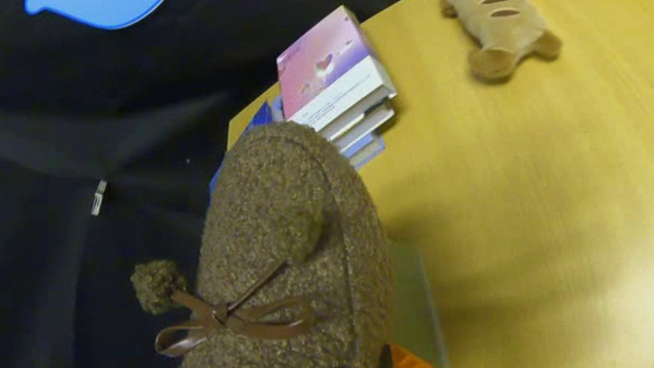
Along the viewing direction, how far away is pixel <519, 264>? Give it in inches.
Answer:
12.3 in
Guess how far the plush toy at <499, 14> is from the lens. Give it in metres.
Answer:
0.352 m
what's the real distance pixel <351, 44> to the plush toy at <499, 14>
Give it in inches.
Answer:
8.1 in
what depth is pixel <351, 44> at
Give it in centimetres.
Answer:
46.8 cm
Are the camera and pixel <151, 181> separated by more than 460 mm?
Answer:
yep
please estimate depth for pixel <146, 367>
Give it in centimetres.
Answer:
74.5 cm
